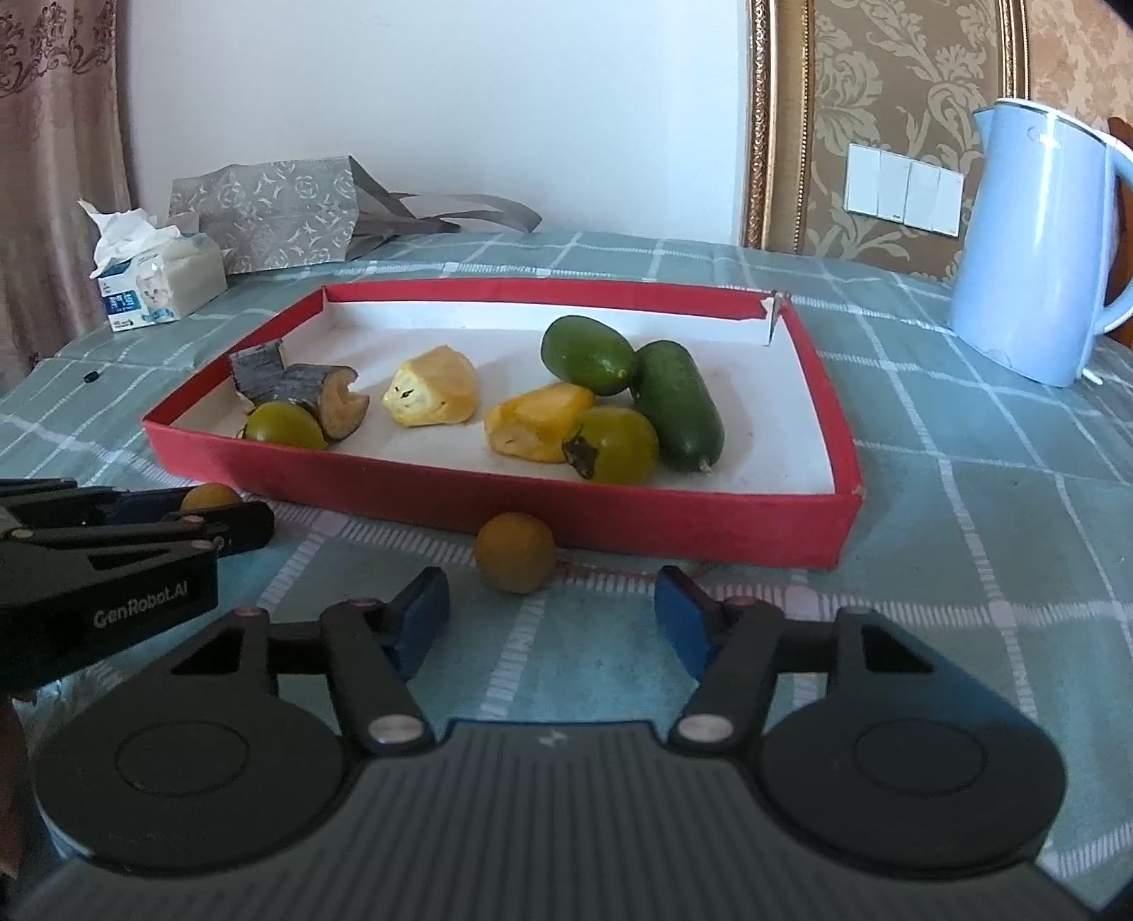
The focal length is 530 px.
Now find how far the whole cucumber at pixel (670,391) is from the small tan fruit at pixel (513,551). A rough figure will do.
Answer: 10 cm.
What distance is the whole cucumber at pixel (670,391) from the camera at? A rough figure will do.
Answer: 21 cm.
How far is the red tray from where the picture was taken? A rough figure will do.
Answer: 15 cm.
